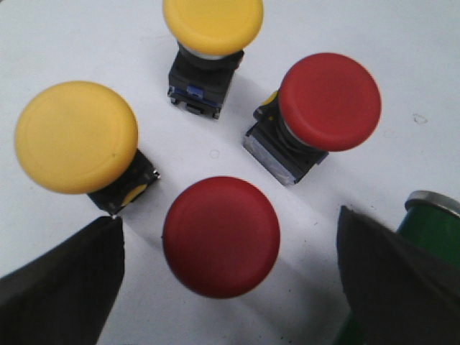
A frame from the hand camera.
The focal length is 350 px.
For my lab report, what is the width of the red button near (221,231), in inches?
Around 1.5 inches, I'd say.
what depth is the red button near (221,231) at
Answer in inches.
Close to 4.5 inches.
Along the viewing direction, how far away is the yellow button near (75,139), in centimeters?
That's 11.4 centimeters.
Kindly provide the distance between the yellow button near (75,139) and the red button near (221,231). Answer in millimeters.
Roughly 55 millimeters in a straight line.
